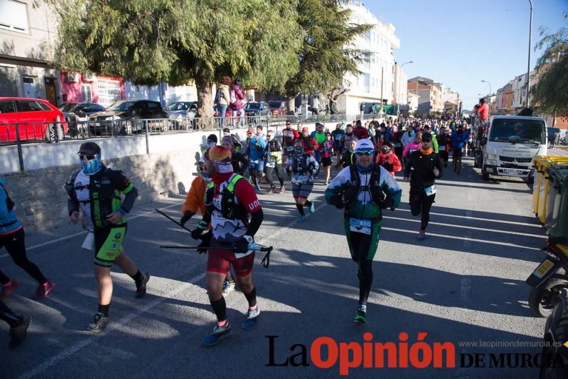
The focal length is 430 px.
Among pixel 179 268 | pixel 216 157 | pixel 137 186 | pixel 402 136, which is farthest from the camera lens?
pixel 402 136

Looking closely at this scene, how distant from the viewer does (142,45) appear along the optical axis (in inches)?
500

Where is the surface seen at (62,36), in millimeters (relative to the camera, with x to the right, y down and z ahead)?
(-6888, -4775, 13430)

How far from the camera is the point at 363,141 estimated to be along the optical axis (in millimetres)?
4668

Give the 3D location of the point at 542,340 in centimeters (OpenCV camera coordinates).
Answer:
(245, 143, 409)

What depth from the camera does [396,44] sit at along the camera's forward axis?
69312mm

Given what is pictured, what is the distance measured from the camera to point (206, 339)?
4.02 metres

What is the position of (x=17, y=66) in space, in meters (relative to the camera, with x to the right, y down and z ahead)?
(-13.81, -6.40, 22.39)

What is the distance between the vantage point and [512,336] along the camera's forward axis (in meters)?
4.13

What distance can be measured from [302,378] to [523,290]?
10.8 ft

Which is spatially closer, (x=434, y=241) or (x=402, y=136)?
(x=434, y=241)

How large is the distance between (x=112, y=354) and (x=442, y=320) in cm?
324

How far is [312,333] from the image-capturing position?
13.9 feet

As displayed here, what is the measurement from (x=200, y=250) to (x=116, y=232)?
91 centimetres

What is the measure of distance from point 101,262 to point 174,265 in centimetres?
198

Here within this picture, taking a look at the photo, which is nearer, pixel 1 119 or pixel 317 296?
pixel 317 296

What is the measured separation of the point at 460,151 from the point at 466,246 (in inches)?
415

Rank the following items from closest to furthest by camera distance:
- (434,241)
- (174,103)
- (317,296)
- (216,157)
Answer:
(216,157)
(317,296)
(434,241)
(174,103)

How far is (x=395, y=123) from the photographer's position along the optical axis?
101 ft

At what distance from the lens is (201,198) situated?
5.02 m

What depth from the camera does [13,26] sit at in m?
21.6

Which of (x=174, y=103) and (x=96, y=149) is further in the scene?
(x=174, y=103)

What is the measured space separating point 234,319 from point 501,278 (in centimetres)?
358
